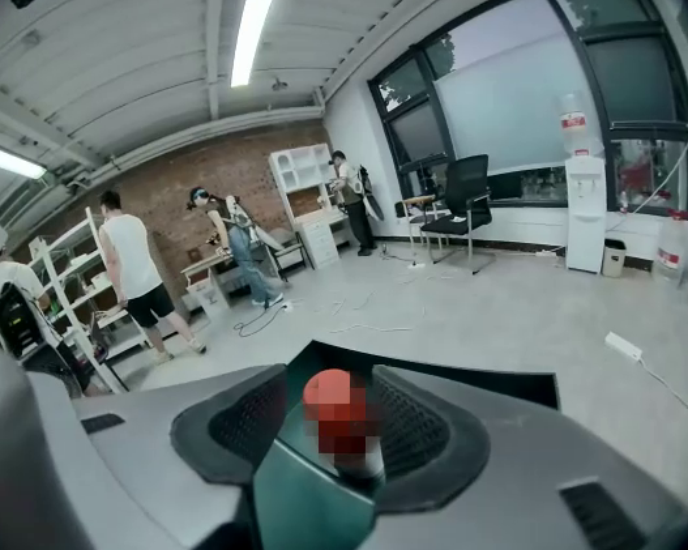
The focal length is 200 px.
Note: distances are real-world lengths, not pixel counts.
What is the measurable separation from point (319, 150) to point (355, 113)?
0.91 m

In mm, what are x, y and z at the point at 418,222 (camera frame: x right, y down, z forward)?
(881, -609, 2211)

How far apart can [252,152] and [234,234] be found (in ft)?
6.32

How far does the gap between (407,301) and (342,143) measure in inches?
122.85

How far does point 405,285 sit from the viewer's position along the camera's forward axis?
1823mm

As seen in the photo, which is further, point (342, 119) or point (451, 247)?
point (342, 119)

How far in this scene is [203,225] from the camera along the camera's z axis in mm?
2636

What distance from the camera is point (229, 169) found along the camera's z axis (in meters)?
2.66

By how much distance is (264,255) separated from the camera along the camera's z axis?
2.87 meters

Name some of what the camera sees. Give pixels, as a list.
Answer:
- small bottle (333, 412)

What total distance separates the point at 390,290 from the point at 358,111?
2835 mm

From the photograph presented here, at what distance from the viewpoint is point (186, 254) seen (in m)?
2.57

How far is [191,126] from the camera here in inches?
86.37

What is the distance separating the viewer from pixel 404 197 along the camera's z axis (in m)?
3.04

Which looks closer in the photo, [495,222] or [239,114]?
[495,222]

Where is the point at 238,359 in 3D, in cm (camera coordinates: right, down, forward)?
(-86.5, 71.3, 143.0)

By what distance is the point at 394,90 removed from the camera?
2223mm

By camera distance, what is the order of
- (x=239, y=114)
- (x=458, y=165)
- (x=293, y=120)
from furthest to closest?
(x=293, y=120)
(x=239, y=114)
(x=458, y=165)
